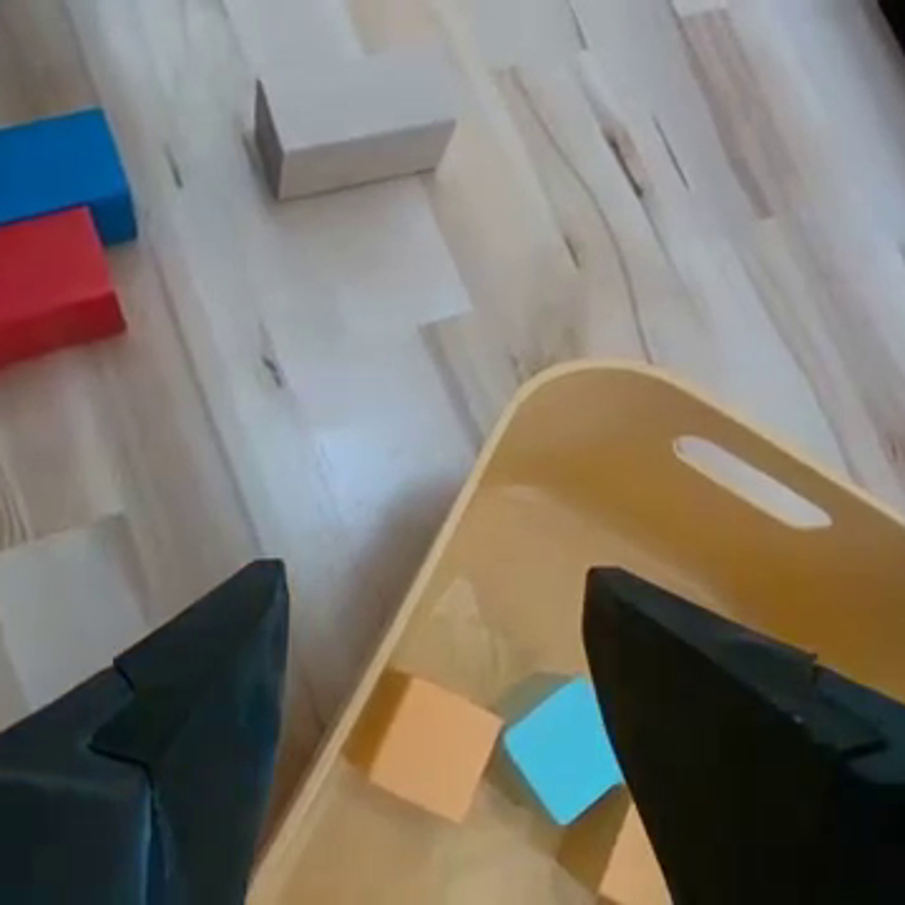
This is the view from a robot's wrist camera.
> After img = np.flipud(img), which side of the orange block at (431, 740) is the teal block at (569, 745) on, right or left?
right
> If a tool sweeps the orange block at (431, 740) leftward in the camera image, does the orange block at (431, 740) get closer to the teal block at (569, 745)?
no
